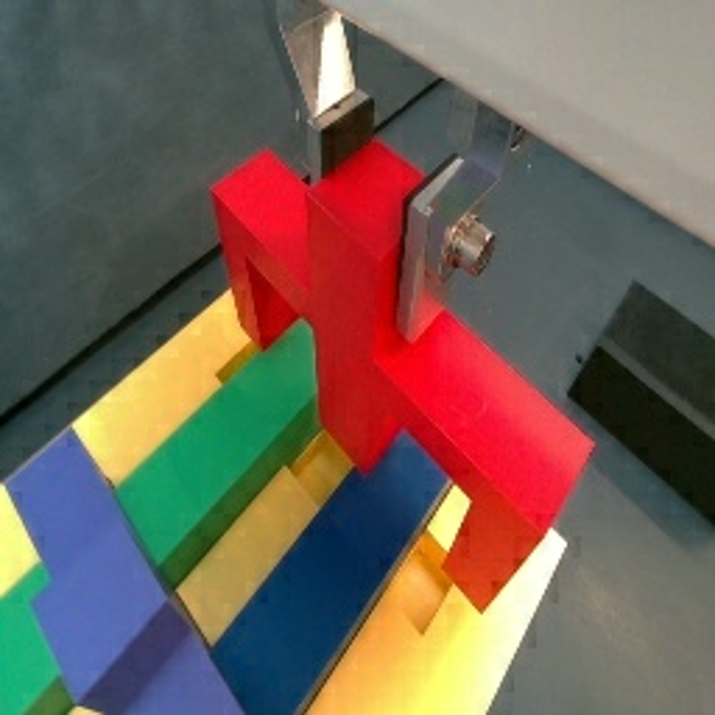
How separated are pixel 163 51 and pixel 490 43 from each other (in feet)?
1.151

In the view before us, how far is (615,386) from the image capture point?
0.302 meters

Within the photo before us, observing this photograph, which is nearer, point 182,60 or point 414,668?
point 414,668

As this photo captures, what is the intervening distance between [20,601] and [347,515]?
5.38 inches

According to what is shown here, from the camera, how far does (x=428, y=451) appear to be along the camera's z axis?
141mm

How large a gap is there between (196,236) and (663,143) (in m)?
0.354

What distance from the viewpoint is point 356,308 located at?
13.5 cm

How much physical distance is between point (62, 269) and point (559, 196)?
1.475ft

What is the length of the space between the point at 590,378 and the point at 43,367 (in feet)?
1.281

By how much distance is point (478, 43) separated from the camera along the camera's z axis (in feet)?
0.229

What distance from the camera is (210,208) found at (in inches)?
14.55

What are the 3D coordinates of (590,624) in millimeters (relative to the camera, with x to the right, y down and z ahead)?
(146, 120, 262)

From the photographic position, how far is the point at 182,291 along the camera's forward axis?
14.24 inches

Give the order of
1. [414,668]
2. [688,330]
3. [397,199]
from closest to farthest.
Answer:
[397,199]
[414,668]
[688,330]

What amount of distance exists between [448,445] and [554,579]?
192 mm

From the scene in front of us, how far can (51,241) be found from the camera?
0.305 m

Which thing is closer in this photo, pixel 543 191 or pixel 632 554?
pixel 632 554

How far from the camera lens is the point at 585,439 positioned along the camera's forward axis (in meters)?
0.131

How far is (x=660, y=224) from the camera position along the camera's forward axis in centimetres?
43.5

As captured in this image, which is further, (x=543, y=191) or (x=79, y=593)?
(x=543, y=191)

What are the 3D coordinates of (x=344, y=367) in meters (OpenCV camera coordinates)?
(-0.002, 0.002, 0.160)

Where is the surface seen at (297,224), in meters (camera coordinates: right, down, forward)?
(-0.020, -0.039, 0.169)

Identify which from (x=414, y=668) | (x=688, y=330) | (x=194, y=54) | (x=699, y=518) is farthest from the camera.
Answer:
(x=194, y=54)
